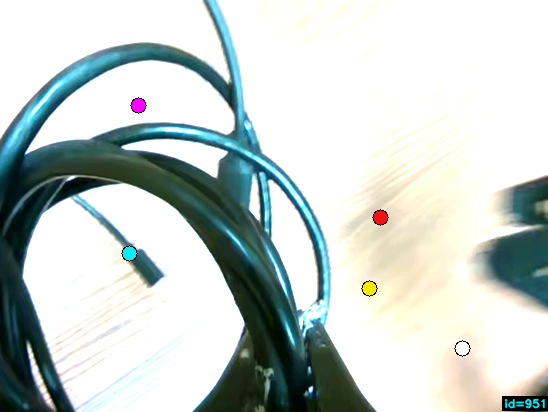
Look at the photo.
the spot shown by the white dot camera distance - 39 cm
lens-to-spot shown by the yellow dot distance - 36 cm
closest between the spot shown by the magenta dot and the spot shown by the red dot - the spot shown by the magenta dot
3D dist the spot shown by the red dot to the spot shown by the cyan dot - 23 cm
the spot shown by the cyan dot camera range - 29 cm
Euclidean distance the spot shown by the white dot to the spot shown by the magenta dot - 40 cm
